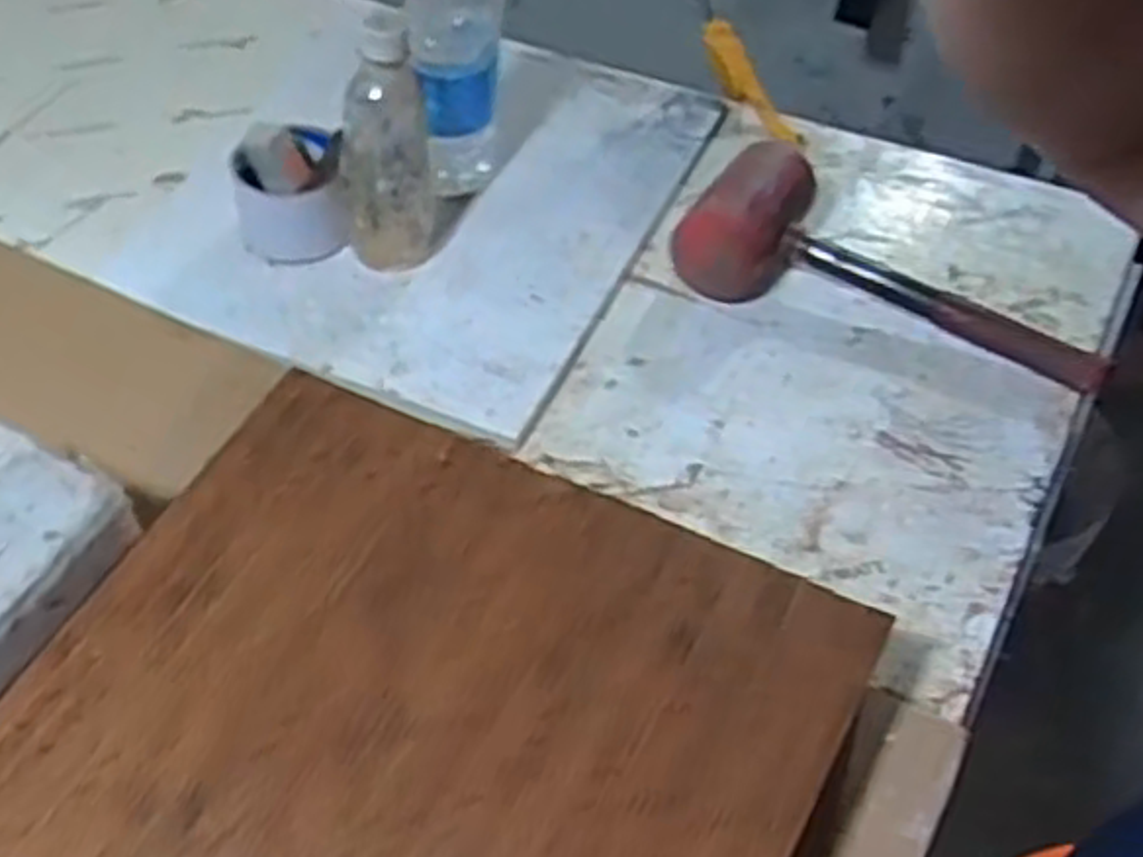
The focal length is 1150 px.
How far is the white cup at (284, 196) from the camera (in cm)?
80.9
